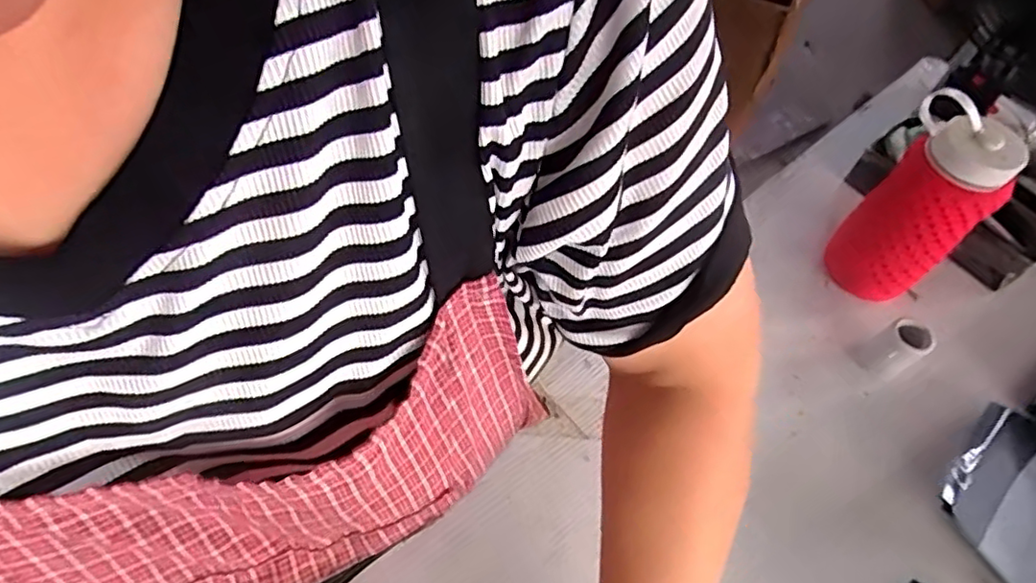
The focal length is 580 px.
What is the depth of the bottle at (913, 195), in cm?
59.2
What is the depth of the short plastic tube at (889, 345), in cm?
59.2
